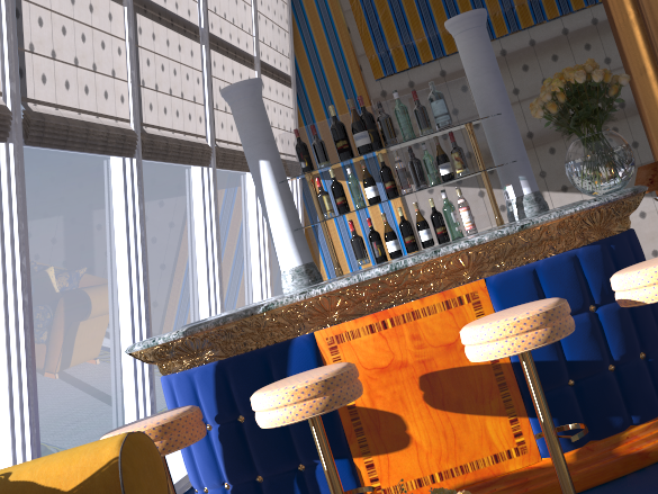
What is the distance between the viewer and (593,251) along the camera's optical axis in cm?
398

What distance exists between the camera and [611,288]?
157 inches

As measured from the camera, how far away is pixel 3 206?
4818 mm

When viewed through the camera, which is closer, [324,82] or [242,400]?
[242,400]

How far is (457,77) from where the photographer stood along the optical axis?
1036cm

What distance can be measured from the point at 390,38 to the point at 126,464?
8.12 metres

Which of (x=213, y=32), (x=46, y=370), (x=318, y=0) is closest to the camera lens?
(x=213, y=32)

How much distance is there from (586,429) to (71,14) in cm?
367

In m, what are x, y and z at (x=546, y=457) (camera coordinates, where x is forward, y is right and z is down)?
(3.89, 0.85, 0.82)

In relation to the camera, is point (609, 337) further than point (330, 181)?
No

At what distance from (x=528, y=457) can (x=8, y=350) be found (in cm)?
252

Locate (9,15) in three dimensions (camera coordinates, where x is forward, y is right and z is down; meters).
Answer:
(4.82, -1.54, -1.12)

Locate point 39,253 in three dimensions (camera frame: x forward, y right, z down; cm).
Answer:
(2606, -747, 17)

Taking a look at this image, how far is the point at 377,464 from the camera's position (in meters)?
3.91

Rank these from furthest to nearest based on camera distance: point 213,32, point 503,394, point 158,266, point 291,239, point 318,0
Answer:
point 158,266 → point 318,0 → point 213,32 → point 291,239 → point 503,394

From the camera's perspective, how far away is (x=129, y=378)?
20.7 feet

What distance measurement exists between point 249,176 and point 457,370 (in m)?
12.0

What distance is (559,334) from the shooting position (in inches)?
130

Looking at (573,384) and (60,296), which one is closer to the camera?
(573,384)

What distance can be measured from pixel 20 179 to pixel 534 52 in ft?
21.9

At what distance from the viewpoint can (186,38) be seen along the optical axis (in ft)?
24.2

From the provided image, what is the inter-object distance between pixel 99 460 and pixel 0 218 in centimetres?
234

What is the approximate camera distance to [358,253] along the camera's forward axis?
5.12 meters
